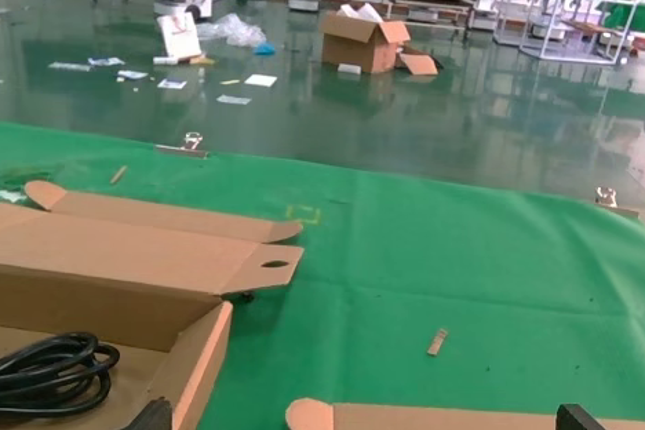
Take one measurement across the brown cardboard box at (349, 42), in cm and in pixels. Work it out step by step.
Real size ≈ 57.0 cm
Opposite edges: (324, 39), (397, 49)
Size in the image = sqrt((397 - 324)^2 + (49 - 39)^2) = 74 px
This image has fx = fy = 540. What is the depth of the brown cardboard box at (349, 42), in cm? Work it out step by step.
Depth = focal length * real size / size in the image = 540 * 57.0 / 74 = 415.9 cm
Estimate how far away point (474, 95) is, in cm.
395.1
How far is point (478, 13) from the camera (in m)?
5.652
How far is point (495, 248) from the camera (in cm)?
59.6
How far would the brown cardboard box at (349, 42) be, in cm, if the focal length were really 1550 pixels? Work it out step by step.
Depth = focal length * real size / size in the image = 1550 * 57.0 / 74 = 1193.9 cm
